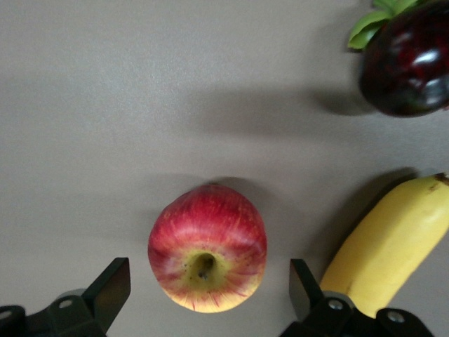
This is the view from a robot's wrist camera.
[INFO] the banana @ x=393, y=246 lateral position vs fingertips: right by 113 mm
[INFO] measured depth of the apple @ x=208, y=256: 157 mm
[INFO] planar gripper move to the apple @ x=208, y=256: left by 1 mm and up by 14 mm
[INFO] the banana @ x=393, y=246 depth value: 166 mm
